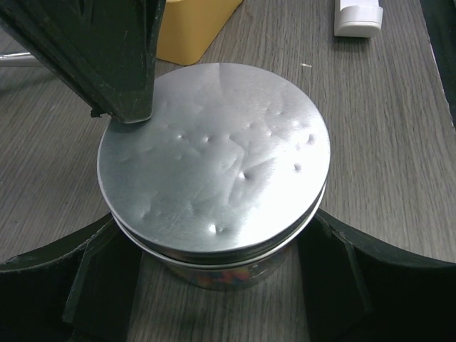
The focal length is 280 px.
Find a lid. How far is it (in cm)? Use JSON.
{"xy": [221, 174], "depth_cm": 9.1}
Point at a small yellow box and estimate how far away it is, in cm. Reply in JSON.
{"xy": [192, 23], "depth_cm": 19.5}
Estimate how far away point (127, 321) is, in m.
0.109
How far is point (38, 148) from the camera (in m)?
0.186
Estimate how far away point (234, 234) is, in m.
0.081
